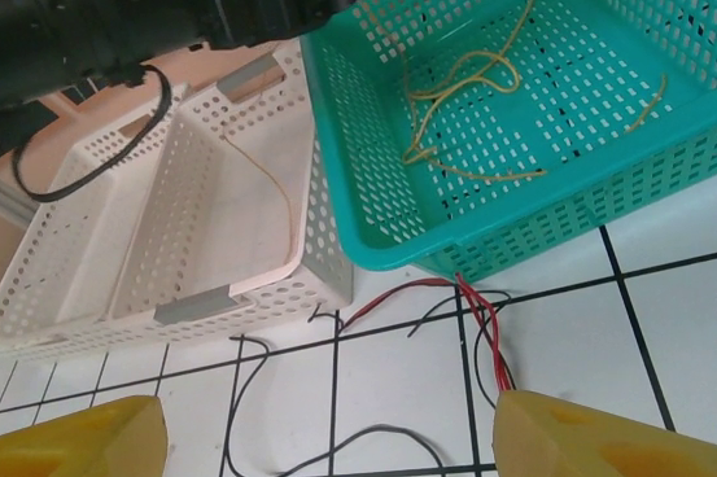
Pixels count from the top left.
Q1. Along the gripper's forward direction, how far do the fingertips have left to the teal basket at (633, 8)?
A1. 13.7 inches

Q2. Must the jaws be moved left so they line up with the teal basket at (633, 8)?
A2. nope

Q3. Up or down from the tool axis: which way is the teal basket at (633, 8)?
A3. up

